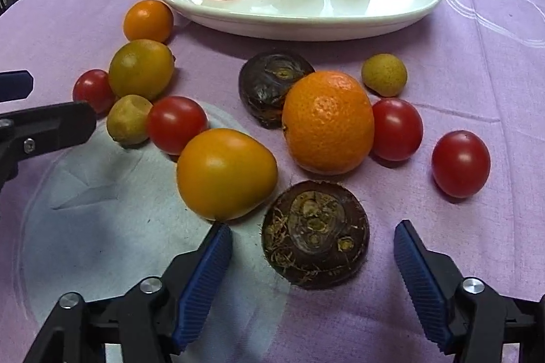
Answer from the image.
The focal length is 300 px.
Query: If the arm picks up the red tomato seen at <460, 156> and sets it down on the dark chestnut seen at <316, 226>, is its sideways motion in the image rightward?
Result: no
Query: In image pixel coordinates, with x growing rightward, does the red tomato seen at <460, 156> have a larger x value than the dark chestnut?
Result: yes
